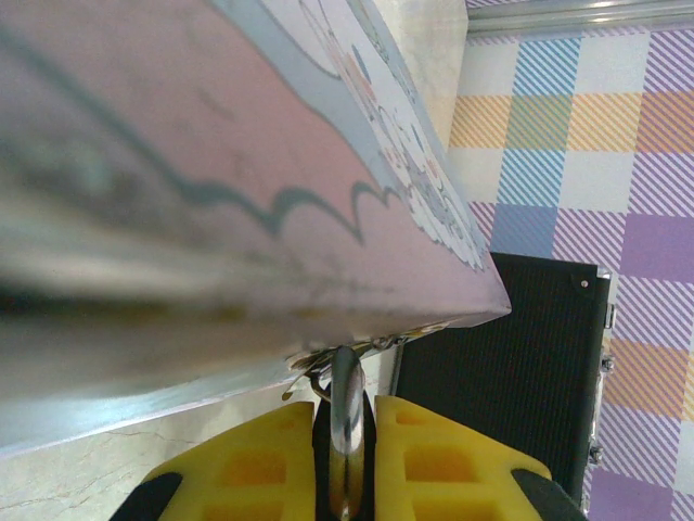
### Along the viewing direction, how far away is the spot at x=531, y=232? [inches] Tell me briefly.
Around 25.1 inches.

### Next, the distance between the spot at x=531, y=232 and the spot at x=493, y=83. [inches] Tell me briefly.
Close to 10.0 inches.

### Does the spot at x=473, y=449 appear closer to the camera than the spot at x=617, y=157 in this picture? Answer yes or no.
Yes

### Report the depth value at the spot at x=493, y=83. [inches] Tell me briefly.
Looks like 27.0 inches.

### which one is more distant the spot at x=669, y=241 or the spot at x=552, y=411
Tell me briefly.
Looks like the spot at x=669, y=241.

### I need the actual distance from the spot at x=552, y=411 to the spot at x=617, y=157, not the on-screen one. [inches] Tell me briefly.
Roughly 15.4 inches in a straight line.

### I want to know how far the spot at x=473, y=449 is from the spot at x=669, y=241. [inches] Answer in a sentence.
I get 25.8 inches.

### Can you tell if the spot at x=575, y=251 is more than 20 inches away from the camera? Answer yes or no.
Yes

